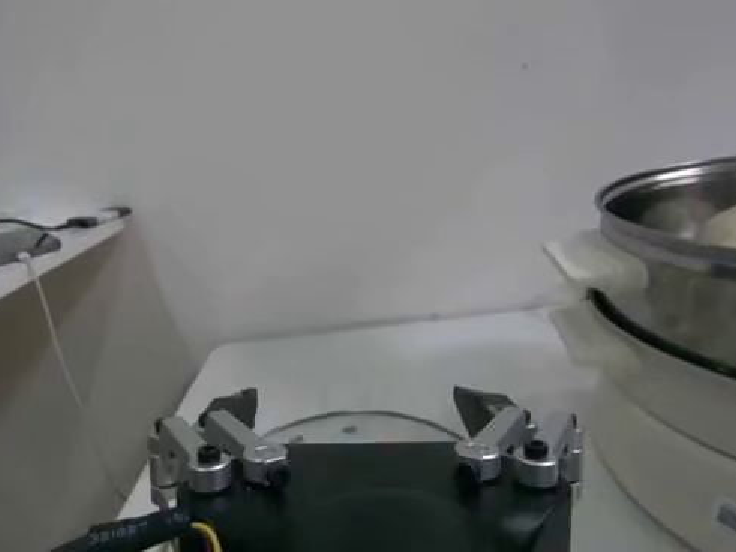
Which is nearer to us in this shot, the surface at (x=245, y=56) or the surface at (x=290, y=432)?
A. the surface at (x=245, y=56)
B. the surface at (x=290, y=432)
B
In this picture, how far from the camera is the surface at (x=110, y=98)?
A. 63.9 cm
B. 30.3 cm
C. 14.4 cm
A
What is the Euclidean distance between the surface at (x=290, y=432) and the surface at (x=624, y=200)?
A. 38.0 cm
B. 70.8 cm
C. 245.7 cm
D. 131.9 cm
A
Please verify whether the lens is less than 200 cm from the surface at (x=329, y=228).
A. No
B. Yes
B
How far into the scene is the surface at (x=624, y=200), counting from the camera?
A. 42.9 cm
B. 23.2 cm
A
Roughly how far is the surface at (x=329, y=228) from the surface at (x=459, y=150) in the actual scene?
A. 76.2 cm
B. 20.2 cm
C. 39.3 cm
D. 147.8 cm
B
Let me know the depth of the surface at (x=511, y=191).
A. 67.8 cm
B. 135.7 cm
A
